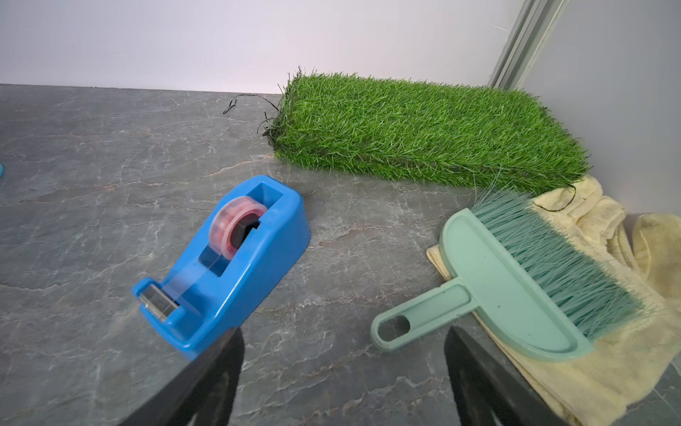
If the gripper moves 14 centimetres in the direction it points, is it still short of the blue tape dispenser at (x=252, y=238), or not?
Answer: no
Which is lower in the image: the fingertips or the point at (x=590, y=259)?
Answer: The fingertips are lower in the image.
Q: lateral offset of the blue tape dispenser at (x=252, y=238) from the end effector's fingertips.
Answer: Around 61 millimetres to the left.
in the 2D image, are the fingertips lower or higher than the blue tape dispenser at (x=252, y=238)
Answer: The fingertips are lower in the 2D image.
